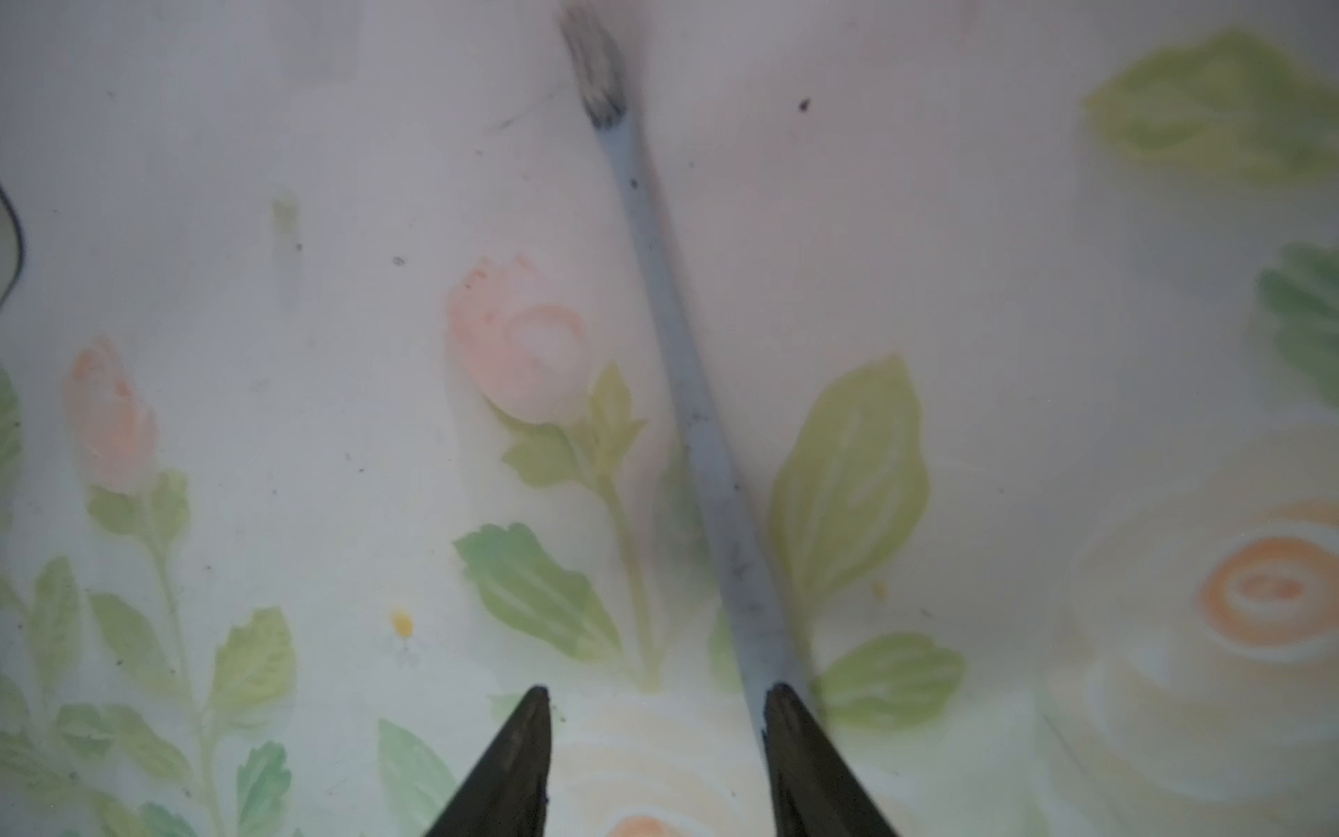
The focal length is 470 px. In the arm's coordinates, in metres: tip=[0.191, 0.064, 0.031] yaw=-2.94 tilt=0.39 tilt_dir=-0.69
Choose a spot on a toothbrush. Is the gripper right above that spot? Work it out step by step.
Toothbrush: at (746, 568)
Spot straight below the gripper: (686, 629)
Gap right in the picture ≈ 0.015 m
Gap up in the picture ≈ 0.017 m
Picture right, in the arm's axes = (cos(yaw), sin(yaw)) = (cos(-2.94), sin(-2.94)) = (-0.980, -0.200)
Picture up, in the arm's axes = (-sin(yaw), cos(yaw)) = (0.200, -0.980)
Move = gap right · picture right + gap up · picture up = 0.015 · (-0.980, -0.200) + 0.017 · (0.200, -0.980) = (-0.011, -0.020) m
Goal = tip + move = (0.191, 0.064) + (-0.011, -0.020) = (0.180, 0.044) m
Distance to move = √((-0.011)² + (-0.020)²) = 0.023 m
Lined up (within 0.02 m)? 0.023 ≥ 0.02, so no
